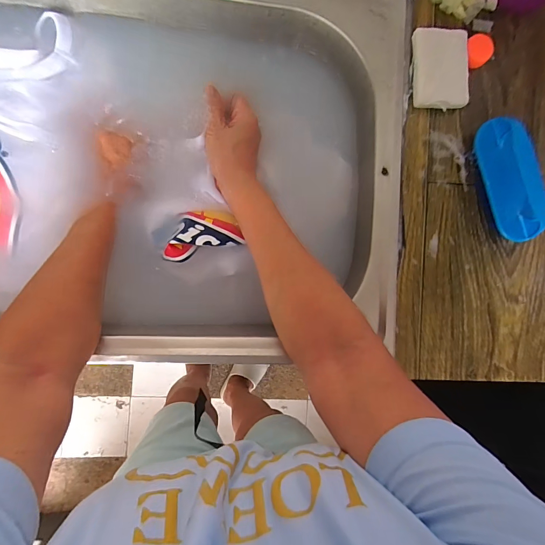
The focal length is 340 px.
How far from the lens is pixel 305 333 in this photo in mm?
310

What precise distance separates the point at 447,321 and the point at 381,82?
274 mm

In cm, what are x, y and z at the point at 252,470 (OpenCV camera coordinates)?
(-1.4, 13.7, 23.6)

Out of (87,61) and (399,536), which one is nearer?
(399,536)

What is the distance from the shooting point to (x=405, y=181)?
37.4 cm

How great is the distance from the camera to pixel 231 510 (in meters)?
0.21

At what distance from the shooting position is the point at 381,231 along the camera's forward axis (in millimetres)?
371

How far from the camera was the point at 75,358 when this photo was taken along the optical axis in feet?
0.95

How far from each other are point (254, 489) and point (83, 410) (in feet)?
3.66

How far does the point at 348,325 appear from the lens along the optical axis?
0.30 meters

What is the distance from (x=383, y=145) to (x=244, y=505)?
35.3cm

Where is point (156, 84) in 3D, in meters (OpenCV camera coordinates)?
(-0.133, -0.215, 0.392)

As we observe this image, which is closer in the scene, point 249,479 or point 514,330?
point 249,479

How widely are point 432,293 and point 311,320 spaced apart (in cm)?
16.1

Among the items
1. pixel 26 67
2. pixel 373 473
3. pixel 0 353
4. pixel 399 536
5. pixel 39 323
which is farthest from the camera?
pixel 26 67

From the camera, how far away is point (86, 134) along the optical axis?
0.39 metres

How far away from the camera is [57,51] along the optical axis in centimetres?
37.2

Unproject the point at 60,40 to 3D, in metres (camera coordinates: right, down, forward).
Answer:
(-0.230, -0.251, 0.371)

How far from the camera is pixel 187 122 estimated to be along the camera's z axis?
391 millimetres

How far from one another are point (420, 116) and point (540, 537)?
369mm

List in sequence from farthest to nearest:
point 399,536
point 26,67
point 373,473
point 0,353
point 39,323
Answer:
point 26,67 > point 39,323 > point 0,353 > point 373,473 > point 399,536

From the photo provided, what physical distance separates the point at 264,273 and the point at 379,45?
0.913ft

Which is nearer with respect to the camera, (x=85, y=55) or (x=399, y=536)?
(x=399, y=536)
